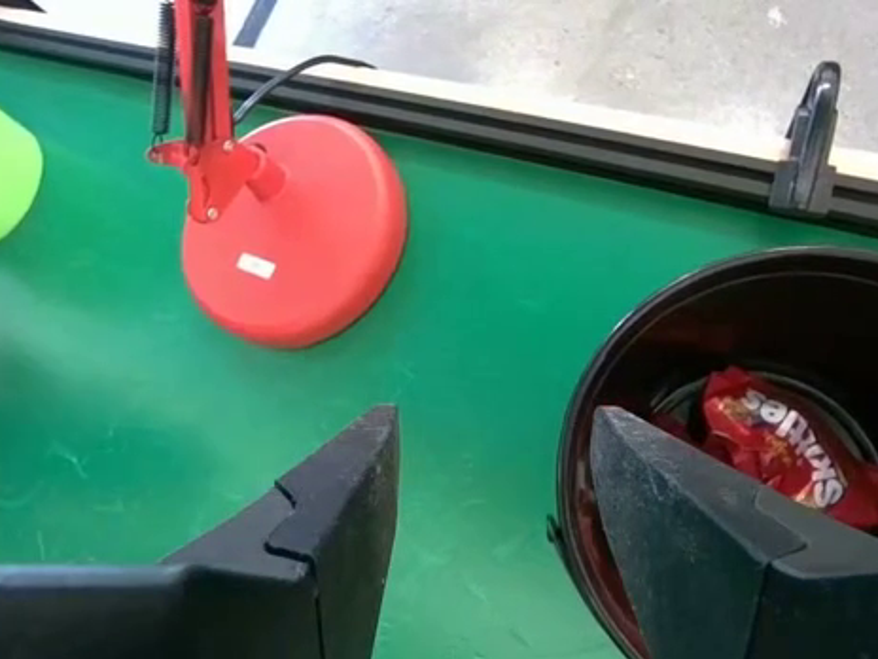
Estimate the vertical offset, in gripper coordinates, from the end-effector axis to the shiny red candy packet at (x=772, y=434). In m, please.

down: 0.065

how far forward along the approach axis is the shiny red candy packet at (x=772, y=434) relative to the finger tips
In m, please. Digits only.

0.118

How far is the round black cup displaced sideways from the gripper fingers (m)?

right: 0.133

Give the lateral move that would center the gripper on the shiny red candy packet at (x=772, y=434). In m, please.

right: 0.115

